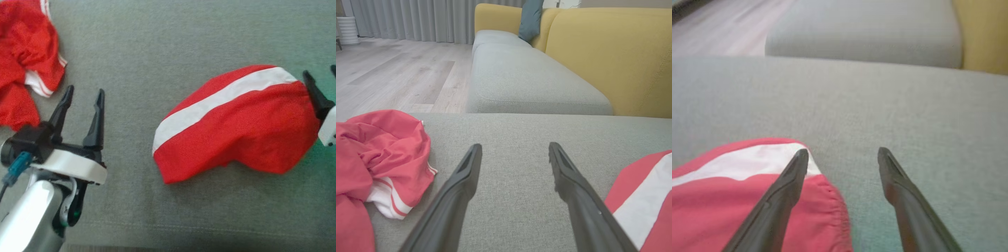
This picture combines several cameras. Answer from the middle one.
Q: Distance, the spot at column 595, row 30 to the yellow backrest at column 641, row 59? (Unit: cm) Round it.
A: 36 centimetres
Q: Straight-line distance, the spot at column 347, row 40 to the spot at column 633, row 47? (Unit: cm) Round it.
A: 341 centimetres
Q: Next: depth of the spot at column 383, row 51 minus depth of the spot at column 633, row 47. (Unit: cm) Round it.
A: 174 centimetres
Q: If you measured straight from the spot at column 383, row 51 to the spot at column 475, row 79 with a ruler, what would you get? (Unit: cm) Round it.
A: 232 centimetres
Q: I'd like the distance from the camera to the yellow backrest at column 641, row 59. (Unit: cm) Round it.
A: 58 centimetres
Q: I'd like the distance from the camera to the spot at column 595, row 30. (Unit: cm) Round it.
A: 84 centimetres
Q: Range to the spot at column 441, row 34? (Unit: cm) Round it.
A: 330 centimetres
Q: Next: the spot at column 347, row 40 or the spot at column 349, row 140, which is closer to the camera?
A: The spot at column 349, row 140
